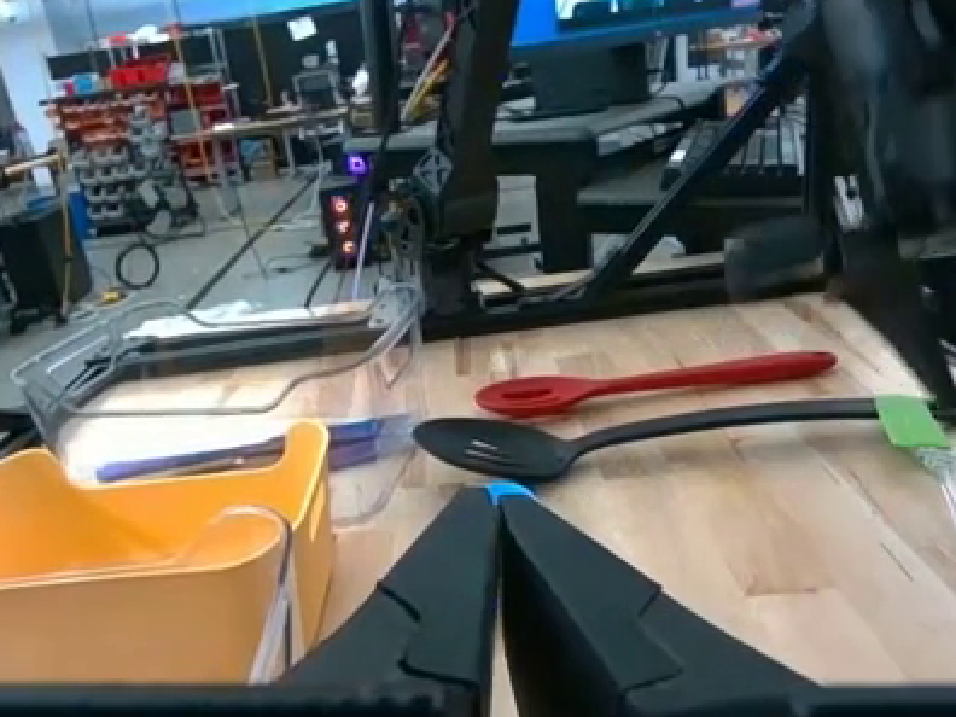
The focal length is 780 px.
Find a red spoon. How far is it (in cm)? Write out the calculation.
Pixel: (541, 394)
Edges: (476, 402), (832, 368)
Span in pixels = sqrt((832 - 476)**2 + (402 - 368)**2) = 358 px
Physical span ~ 25.4 cm
Distance from the camera = focal length * physical span / span in pixels = 780 * 25.4 / 358 = 55.3 cm
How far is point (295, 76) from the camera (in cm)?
423.5
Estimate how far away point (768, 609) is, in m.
0.358
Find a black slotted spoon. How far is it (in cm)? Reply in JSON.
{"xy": [503, 450], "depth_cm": 50.6}
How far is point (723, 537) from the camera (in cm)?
40.8
